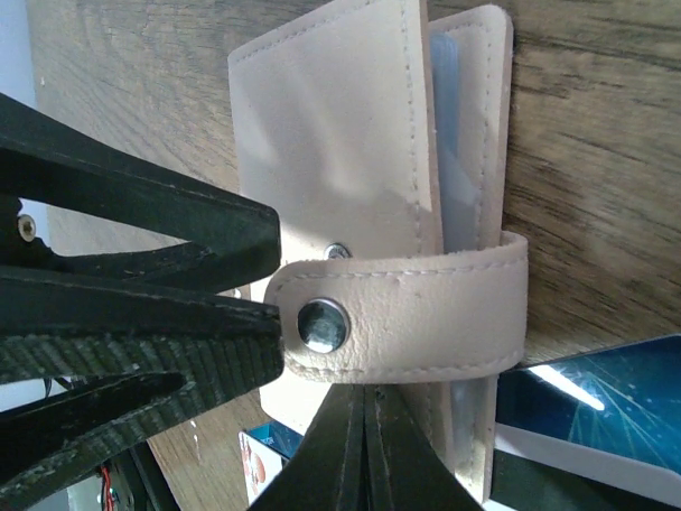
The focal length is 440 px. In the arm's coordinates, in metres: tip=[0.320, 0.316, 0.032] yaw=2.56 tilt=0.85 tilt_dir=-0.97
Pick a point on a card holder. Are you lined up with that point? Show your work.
Card holder: pixel (332, 90)
Spot straight below the gripper: (419, 373)
Gap right in the image: about -0.005 m
Gap up in the image: about 0.065 m
Image right, in the arm's axes = (cos(yaw), sin(yaw)) = (cos(2.56), sin(2.56)) = (-0.836, 0.549)
Image up, in the arm's axes = (-sin(yaw), cos(yaw)) = (-0.549, -0.836)
Move = gap right * image right + gap up * image up = -0.005 * (-0.836, 0.549) + 0.065 * (-0.549, -0.836) = (-0.032, -0.057) m
Target = tip + move = (0.320, 0.316) + (-0.032, -0.057) = (0.288, 0.259) m
Length of the move = sqrt((-0.032)^2 + (-0.057)^2) = 0.065 m
Lined up (within 0.02 m)? 0.065 >= 0.02, so no
